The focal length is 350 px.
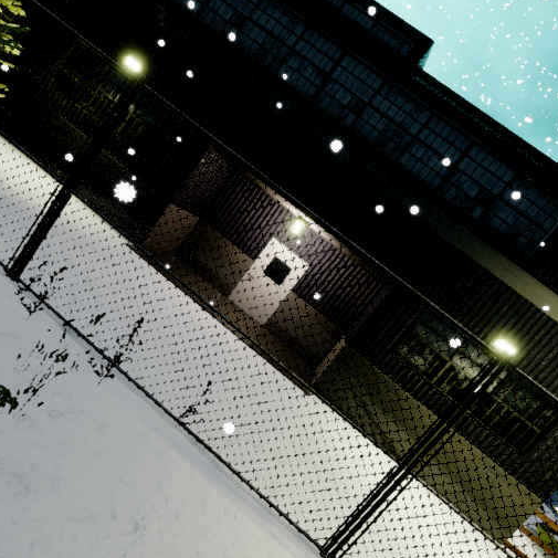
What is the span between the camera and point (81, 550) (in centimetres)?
240

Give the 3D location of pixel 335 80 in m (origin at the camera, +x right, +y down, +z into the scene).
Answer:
(1.43, -4.97, 9.28)

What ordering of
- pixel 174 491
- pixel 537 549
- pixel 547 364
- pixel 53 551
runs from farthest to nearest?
pixel 537 549
pixel 547 364
pixel 174 491
pixel 53 551

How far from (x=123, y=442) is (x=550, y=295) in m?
9.25

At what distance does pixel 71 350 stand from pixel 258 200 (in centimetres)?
815

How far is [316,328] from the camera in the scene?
11.0 meters

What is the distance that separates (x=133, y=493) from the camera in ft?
10.1

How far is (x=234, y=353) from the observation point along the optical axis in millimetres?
7794

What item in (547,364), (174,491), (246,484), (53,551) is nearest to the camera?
(53,551)

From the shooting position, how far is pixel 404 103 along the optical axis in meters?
8.96

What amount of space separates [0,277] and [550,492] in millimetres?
11769

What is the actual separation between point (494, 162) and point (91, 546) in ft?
33.0

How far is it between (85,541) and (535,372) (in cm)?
937

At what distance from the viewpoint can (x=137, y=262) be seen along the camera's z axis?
29.1ft

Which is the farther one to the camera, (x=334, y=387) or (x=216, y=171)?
(x=216, y=171)

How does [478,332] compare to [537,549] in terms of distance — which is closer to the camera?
[478,332]

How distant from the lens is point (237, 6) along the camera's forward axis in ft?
32.1

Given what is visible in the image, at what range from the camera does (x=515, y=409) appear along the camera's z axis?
27.2 feet

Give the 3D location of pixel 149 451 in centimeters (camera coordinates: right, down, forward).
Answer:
(-136, 182, 363)

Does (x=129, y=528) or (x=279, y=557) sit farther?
(x=279, y=557)

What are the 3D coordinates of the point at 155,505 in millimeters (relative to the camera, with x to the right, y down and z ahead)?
(-1123, 2063, 3092)

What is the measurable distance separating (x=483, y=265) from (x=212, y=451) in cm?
748

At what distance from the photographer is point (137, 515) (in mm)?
2902
